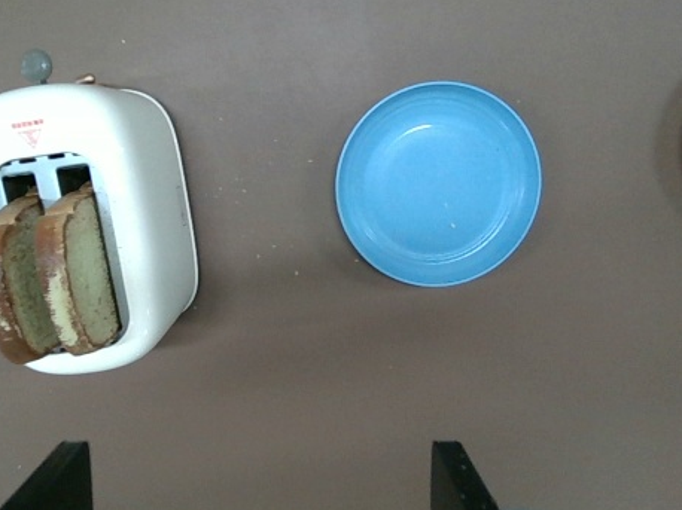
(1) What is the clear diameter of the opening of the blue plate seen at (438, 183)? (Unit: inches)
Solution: 7 inches.
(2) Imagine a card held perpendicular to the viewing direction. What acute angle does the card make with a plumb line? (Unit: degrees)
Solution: 78°.
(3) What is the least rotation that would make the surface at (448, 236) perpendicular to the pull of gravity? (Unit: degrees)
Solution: 1°.
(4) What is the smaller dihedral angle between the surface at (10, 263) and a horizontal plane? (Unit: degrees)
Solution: 87°.
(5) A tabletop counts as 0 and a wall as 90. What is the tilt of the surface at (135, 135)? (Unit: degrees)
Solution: 86°.
